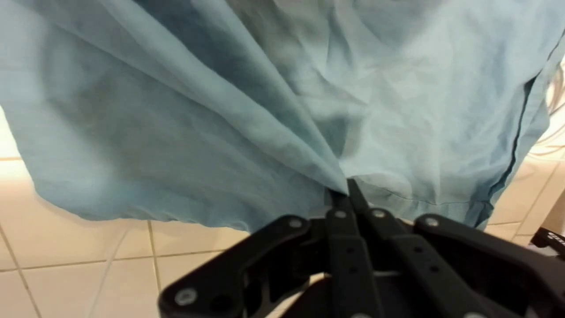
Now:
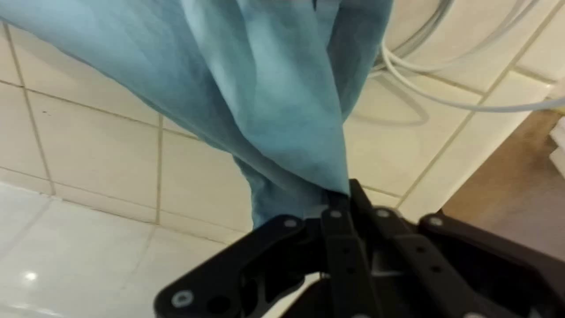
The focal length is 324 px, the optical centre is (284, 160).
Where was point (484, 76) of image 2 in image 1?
out of view
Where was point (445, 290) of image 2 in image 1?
on the gripper
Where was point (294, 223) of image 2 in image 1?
on the gripper
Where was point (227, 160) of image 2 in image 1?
hidden
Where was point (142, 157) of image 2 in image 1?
hidden
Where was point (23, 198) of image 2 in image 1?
out of view
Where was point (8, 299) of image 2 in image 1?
out of view
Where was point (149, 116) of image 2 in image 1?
hidden
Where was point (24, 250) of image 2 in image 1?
out of view
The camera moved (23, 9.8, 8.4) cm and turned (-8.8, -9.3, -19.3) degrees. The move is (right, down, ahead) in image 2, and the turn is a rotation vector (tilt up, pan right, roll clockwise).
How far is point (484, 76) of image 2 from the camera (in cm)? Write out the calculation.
Match in image 1: out of view, so can't triangulate
Estimated depth ≈ 22.0 cm
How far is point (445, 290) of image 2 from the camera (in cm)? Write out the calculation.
Match in image 1: it moves with the camera, so can't triangulate
Estimated depth ≈ 7.8 cm
